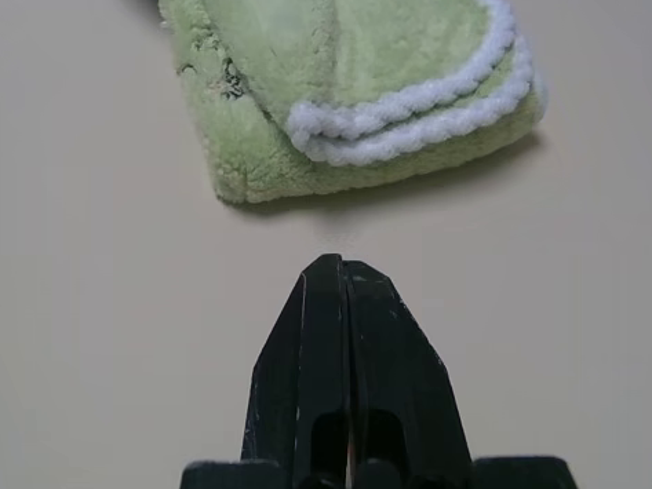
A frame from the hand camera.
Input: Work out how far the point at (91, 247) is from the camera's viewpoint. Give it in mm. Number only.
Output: 180
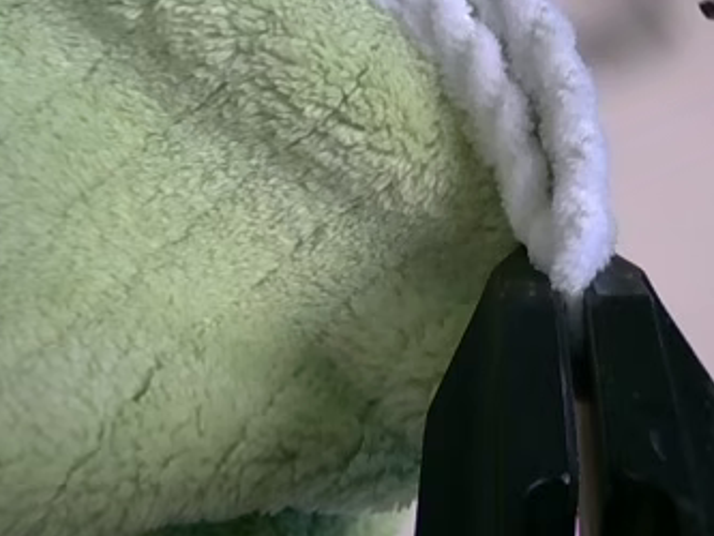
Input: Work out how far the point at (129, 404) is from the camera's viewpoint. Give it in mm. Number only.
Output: 161
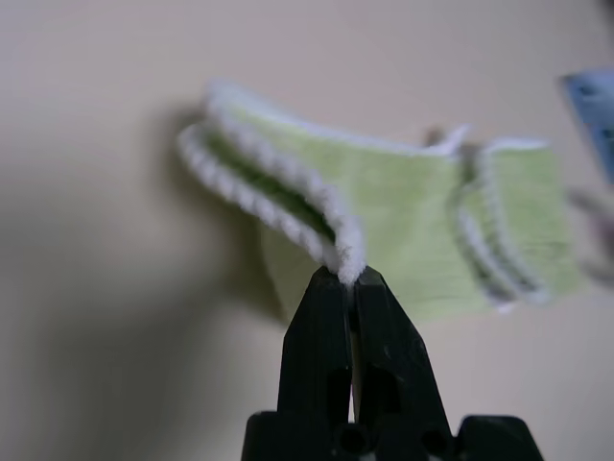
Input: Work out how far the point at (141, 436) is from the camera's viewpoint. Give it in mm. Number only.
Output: 162
